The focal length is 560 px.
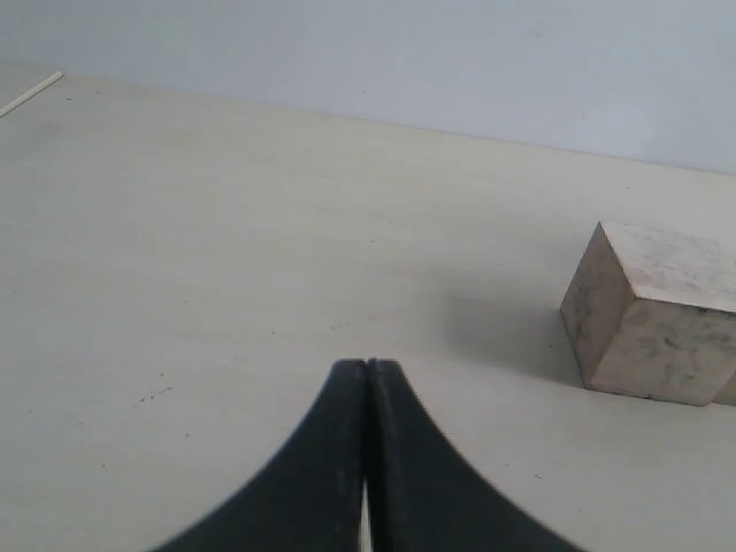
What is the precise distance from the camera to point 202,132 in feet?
1.929

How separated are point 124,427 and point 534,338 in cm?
25.4

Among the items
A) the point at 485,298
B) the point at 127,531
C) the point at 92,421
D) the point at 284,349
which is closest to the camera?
the point at 127,531

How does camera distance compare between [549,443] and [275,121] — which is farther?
[275,121]

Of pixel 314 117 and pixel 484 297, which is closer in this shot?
pixel 484 297

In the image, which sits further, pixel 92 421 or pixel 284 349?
pixel 284 349

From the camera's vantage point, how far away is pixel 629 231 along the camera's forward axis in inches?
13.94

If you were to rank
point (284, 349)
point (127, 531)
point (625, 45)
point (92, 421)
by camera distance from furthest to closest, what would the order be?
1. point (625, 45)
2. point (284, 349)
3. point (92, 421)
4. point (127, 531)

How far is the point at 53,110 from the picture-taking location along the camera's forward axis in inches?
23.24

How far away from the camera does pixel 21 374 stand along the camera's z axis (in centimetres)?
31.9

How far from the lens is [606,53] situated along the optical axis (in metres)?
0.601

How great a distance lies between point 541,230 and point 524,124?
0.199 m

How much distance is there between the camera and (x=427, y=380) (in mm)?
340

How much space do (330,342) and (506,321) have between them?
12.4cm

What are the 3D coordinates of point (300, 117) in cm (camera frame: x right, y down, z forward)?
(-7.5, -15.3, 65.5)

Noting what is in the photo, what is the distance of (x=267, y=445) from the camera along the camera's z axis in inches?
11.61

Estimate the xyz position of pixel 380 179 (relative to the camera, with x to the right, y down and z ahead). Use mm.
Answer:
(14, -69, 551)

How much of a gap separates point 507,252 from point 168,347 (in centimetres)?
27.0

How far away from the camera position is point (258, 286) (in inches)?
15.67

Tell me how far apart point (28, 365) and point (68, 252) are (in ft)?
0.348

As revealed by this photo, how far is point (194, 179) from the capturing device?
506 mm

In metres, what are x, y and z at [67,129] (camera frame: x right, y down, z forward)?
(-0.292, -0.118, 0.559)

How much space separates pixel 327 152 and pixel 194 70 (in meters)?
0.204
